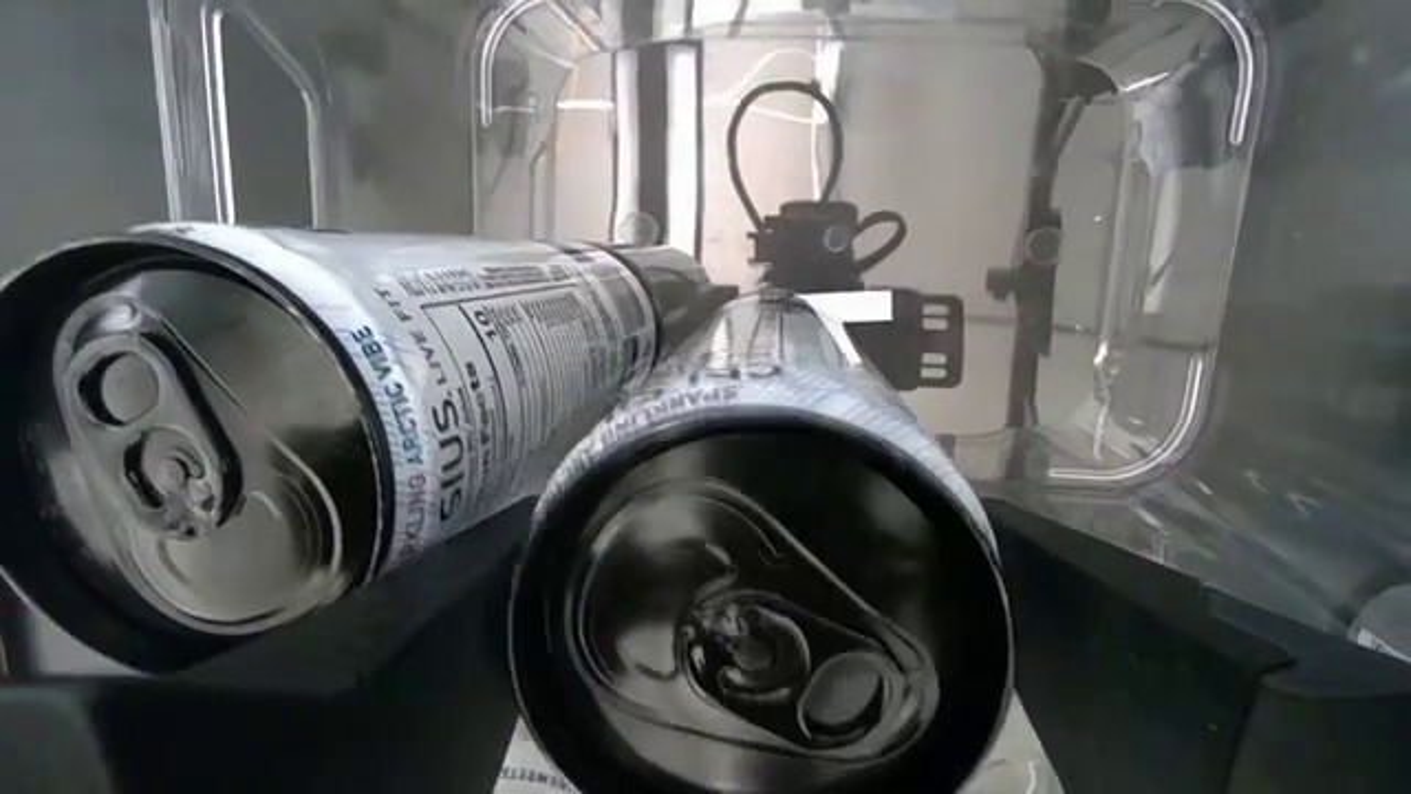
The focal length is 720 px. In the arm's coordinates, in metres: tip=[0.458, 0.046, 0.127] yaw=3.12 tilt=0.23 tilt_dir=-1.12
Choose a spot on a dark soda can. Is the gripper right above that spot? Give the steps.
Dark soda can: pixel (759, 596)
Spot straight below the gripper: (777, 528)
Error right in the image ~ -0.001 m
Error up in the image ~ 0.005 m, ignoring height (the point only appears below the landing spot because of the viewpoint)
Image right, in the arm's axes = (cos(yaw), sin(yaw)) = (cos(3.12), sin(3.12)) = (-1.000, 0.022)
Image up, in the arm's axes = (-sin(yaw), cos(yaw)) = (-0.022, -1.000)
Move = error right * image right + error up * image up = -0.001 * (-1.000, 0.022) + 0.005 * (-0.022, -1.000) = (0.001, -0.005) m
Goal = tip + move = (0.458, 0.046) + (0.001, -0.005) = (0.459, 0.041) m
Length of the move = sqrt(0.001**2 + (-0.005)**2) = 0.005 m
Lined up (within 0.02 m)? 0.005 < 0.02, so yes
